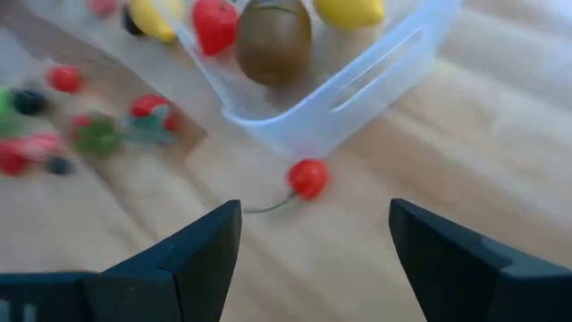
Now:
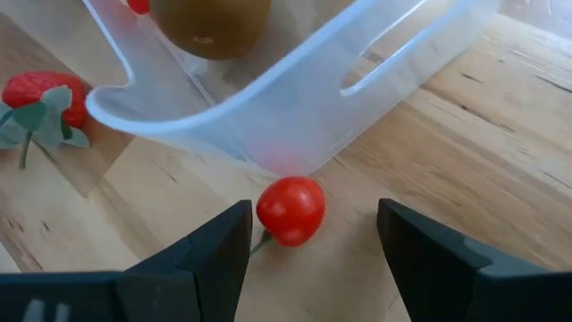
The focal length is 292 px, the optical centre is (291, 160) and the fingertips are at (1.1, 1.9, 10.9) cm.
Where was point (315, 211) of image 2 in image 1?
[322, 179]
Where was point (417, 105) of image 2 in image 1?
[388, 117]
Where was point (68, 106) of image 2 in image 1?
[166, 117]
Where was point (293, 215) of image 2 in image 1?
[309, 182]
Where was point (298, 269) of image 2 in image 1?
[311, 216]
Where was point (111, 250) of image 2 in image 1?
[190, 208]
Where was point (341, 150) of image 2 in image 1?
[340, 145]
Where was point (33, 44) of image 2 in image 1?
[134, 76]
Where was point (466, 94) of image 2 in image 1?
[419, 110]
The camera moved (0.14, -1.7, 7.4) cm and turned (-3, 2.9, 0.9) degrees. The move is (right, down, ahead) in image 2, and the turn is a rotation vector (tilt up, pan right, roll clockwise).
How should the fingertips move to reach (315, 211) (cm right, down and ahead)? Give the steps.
Match in image 1: (322, 179)
Lens distortion: small
Without the rotation = (322, 179) rotated by (3, -2.9, -0.9) degrees = (307, 163)
Shift in y = 163 − 211 = -48 px
Pixels from centre = 163 − 160 = 3 px
Depth = (focal length × move down − pixels from centre × move ahead) ÷ shift = (292 × (-1.7) − 3 × 7.4) ÷ (-48) = (-496.4 − 22.2) ÷ (-48) = -518.6 ÷ (-48) = 10.8 cm
Right of the camera = (x − centre x) × depth ÷ focal length = (315 − 291) × 10.8 ÷ 292 = 0.9 cm
Down from the camera = (y − centre y) × depth ÷ focal length = (211 − 160) × 10.8 ÷ 292 = 1.9 cm
Offset = (right, down, depth) − fingertips = (0.9, 1.9, 10.8) − (1.1, 1.9, 10.9) = (-0.2, 0.0, -0.1) cm
If I closed now, would that point be between the fingertips? yes
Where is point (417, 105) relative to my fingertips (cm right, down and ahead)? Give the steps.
Match in image 1: (388, 117)
Lens distortion: small
Without the rotation = (388, 117) rotated by (3, -2.9, -0.9) degrees = (372, 101)
Shift in x = 372 − 417 = -45 px
Pixels from centre = 372 − 291 = 81 px
Depth = (focal length × move right − pixels from centre × move ahead) ÷ shift = (292 × 0.14 − 81 × 7.4) ÷ (-45) = (40.88 − 599.4) ÷ (-45) = -558.52 ÷ (-45) = 12.4 cm
Right of the camera = (x − centre x) × depth ÷ focal length = (417 − 291) × 12.4 ÷ 292 = 5.4 cm
Down from the camera = (y − centre y) × depth ÷ focal length = (105 − 160) × 12.4 ÷ 292 = -2.3 cm
Offset = (right, down, depth) − fingertips = (5.4, -2.3, 12.4) − (1.1, 1.9, 10.9) = (4.3, -4.2, 1.5) cm
If I closed now, would that point be between the fingertips? no
